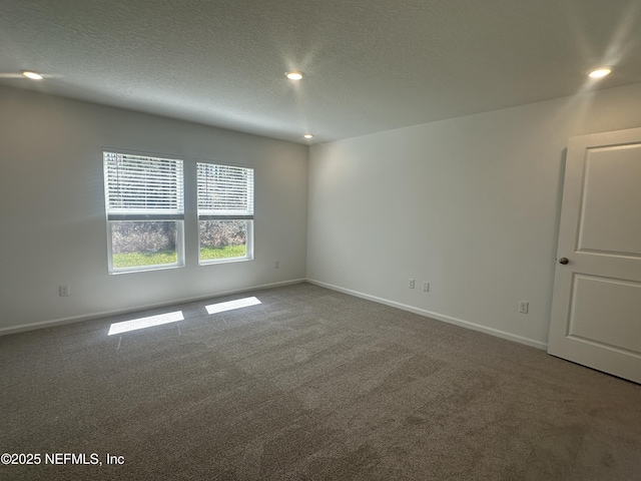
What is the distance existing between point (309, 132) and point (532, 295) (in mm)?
3504

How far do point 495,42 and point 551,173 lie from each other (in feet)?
5.41

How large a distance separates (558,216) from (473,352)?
5.12ft

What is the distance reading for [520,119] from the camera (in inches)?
126

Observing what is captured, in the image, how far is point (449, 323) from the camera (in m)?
3.82

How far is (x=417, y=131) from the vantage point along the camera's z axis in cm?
402

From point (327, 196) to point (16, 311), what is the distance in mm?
4178

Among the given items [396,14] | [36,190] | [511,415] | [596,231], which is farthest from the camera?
[36,190]

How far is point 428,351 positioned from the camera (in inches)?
120

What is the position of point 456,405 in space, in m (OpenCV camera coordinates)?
(0.97, 1.18, 2.22)

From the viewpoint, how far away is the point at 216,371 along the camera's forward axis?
2.61 metres

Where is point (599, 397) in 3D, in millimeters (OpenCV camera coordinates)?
(2119, 1191, 2352)

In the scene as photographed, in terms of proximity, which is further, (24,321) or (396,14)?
(24,321)

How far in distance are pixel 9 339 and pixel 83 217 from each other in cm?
138

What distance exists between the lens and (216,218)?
181 inches

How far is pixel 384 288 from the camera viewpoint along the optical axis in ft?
14.9

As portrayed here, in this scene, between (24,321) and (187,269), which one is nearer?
(24,321)

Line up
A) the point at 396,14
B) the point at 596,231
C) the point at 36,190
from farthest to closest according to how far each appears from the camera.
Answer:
1. the point at 36,190
2. the point at 596,231
3. the point at 396,14

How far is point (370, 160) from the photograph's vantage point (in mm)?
4617

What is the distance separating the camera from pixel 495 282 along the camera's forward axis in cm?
346

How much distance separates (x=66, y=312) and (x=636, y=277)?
561 centimetres

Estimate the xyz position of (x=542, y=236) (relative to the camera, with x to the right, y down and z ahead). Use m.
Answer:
(2.24, -0.04, 3.12)

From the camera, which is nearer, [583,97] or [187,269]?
[583,97]
